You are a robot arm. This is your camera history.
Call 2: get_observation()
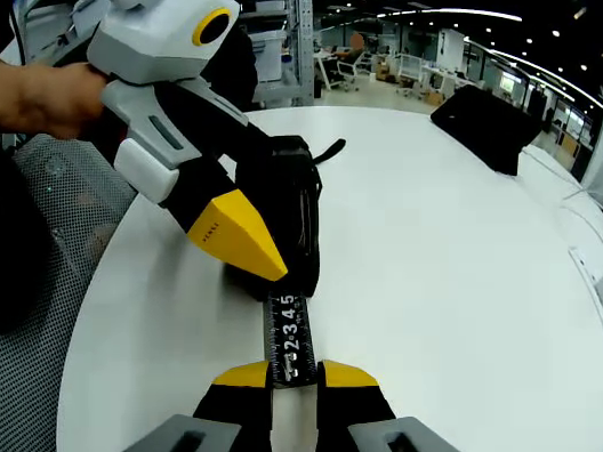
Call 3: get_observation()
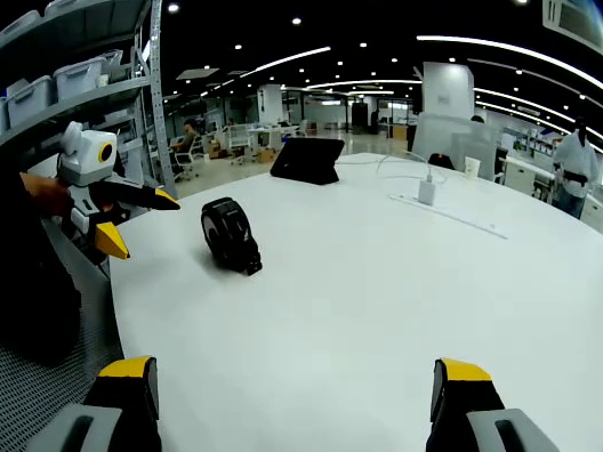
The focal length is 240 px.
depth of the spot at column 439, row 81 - 385.5 cm
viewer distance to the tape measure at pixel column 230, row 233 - 29.0 cm
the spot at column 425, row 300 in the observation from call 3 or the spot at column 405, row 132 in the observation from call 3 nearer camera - The spot at column 425, row 300 in the observation from call 3
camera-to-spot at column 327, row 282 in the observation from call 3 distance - 28.1 cm
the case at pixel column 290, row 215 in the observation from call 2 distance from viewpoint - 12.5 cm
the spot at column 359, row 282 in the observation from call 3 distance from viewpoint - 27.8 cm
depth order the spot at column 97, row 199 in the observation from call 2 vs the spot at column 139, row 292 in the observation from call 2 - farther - The spot at column 97, row 199 in the observation from call 2
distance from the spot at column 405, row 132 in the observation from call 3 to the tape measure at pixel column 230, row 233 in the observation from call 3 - 569.6 cm
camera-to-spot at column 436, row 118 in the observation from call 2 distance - 43.2 cm
